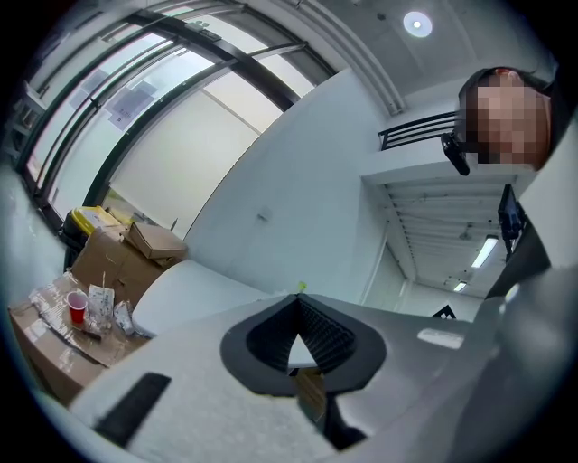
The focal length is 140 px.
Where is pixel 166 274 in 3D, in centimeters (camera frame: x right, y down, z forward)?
(-47.5, 16.7, 40.0)

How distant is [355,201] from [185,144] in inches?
75.11

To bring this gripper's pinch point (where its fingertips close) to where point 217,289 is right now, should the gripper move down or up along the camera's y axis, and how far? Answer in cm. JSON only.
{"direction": "down", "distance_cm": 22.4}

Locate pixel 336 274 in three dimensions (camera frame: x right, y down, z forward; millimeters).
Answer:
(527, 513, 1511)

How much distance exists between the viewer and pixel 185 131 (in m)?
0.885

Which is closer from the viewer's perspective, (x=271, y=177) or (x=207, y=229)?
(x=207, y=229)

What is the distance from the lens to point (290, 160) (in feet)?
3.542

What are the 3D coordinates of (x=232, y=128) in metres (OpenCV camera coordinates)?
(-0.580, -1.006, 1.101)

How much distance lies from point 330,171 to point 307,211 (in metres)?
0.537

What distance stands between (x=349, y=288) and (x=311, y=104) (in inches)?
90.87

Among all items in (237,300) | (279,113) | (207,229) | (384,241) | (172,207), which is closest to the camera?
(237,300)

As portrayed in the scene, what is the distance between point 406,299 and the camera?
151.32 inches

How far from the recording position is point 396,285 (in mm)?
3341

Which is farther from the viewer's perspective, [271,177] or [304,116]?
[304,116]

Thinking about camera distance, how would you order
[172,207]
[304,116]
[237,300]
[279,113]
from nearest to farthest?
[237,300], [172,207], [304,116], [279,113]

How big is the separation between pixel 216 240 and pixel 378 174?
1.902m

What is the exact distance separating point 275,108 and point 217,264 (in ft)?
5.873

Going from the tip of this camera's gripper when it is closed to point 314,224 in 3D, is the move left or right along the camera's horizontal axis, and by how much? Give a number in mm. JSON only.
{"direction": "right", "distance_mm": 213}

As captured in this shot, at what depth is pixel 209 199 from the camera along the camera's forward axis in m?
0.789

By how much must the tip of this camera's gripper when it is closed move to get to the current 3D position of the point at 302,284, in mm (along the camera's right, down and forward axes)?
(71, 343, 852)

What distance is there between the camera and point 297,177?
1.131m

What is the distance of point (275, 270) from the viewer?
1089mm

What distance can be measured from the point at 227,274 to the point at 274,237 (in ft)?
1.460

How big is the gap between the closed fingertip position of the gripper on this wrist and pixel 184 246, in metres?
0.838

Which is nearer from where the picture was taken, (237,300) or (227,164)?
(237,300)

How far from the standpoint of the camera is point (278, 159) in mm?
1023

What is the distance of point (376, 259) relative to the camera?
6.775ft
